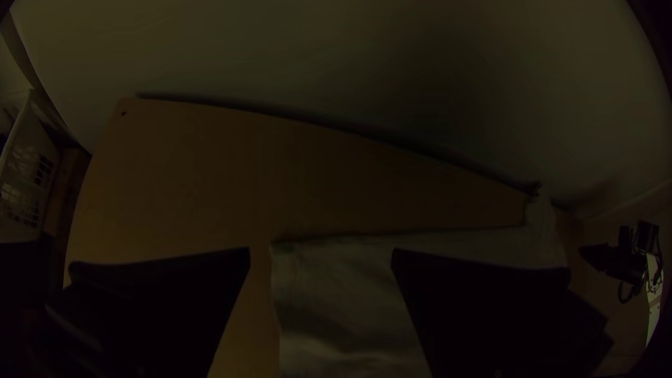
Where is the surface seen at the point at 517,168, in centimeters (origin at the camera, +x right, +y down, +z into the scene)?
(36.6, -4.4, 33.8)

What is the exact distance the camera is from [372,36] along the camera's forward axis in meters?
0.181

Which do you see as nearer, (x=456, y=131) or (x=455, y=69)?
(x=455, y=69)

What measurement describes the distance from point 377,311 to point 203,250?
0.617ft

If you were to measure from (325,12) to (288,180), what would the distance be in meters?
0.173

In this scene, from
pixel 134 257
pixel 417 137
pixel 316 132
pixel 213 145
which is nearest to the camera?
pixel 134 257

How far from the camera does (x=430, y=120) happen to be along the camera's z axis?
0.926 ft

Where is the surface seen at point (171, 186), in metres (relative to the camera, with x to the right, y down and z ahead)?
(-0.160, -0.006, 0.225)

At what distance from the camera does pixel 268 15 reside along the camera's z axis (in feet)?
0.553

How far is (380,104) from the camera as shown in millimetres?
272

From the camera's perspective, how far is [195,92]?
0.271m

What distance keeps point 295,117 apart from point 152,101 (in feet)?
0.669

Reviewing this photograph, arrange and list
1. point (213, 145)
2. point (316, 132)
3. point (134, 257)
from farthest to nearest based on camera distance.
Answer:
point (316, 132) > point (213, 145) > point (134, 257)

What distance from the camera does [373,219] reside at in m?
0.263

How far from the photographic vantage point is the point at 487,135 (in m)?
0.280

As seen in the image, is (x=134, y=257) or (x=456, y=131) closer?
(x=134, y=257)

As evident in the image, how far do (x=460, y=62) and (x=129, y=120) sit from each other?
1.294ft

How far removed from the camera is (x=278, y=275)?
0.220 m

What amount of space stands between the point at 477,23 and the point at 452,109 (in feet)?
0.419

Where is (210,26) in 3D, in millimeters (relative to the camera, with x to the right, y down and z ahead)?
(-108, -161, 177)

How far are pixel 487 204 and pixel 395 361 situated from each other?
267mm

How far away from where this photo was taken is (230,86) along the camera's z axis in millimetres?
264
